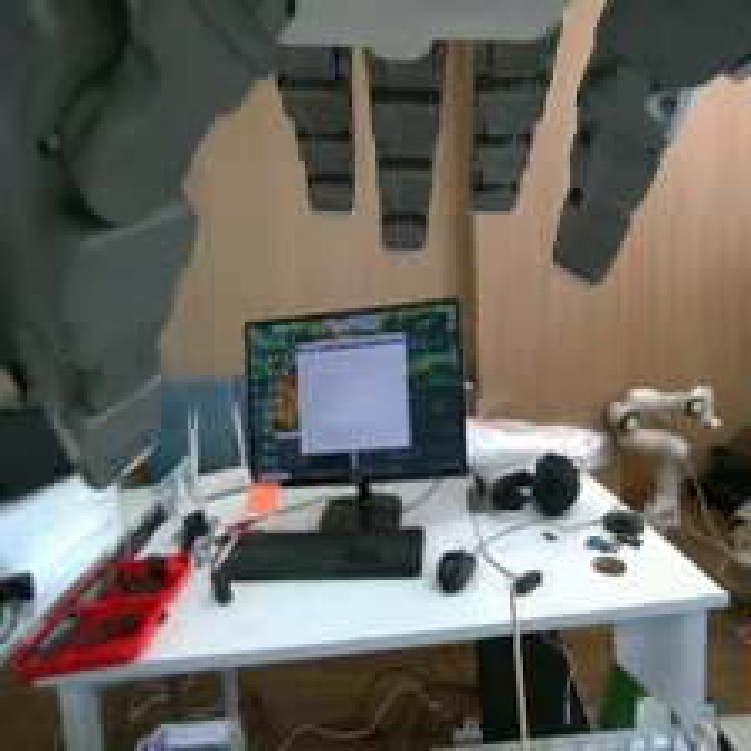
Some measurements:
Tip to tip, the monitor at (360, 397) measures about 21.3 in.
